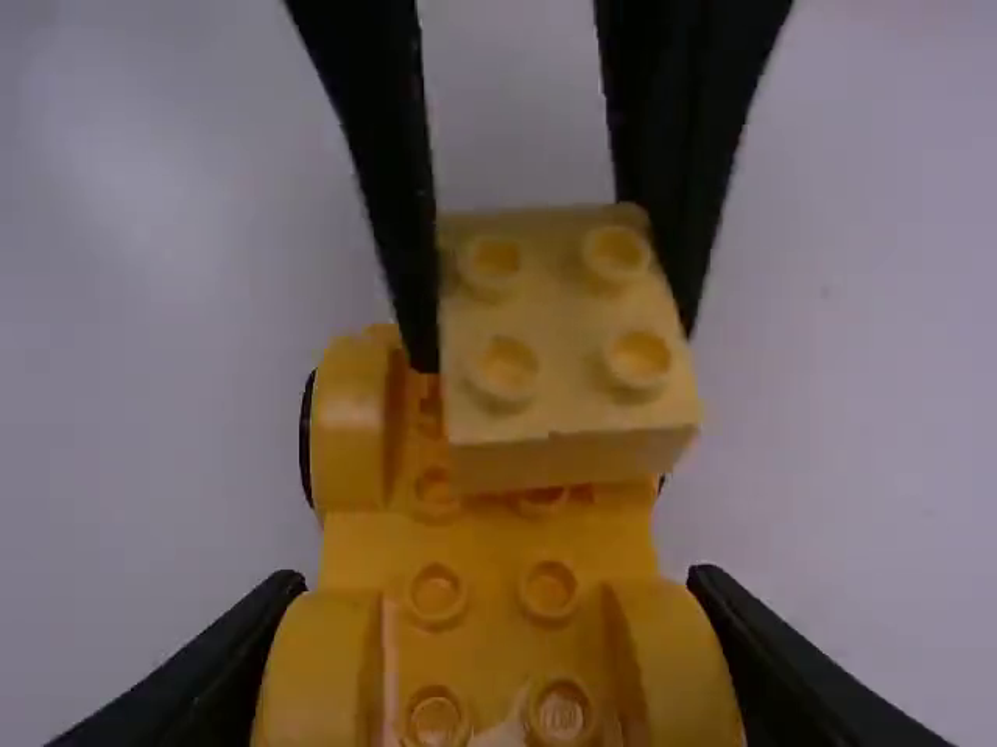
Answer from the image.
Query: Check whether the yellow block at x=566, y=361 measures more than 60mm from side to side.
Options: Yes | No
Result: No
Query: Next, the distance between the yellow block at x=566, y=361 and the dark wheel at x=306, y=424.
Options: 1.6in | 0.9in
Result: 1.6in
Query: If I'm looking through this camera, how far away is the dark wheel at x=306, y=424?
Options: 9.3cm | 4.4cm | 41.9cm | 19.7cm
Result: 9.3cm
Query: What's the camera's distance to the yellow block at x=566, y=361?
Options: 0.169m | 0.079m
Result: 0.079m
